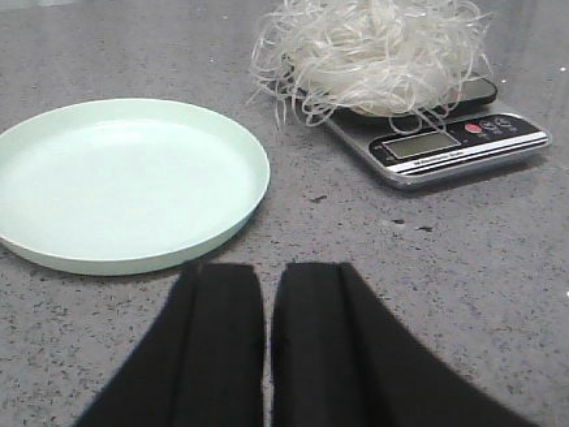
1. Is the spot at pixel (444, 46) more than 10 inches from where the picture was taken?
Yes.
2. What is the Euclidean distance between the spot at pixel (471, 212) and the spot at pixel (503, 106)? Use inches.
5.1 inches.
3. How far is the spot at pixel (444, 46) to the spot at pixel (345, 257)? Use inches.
7.3 inches.
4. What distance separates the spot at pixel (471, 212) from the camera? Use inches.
16.6 inches.
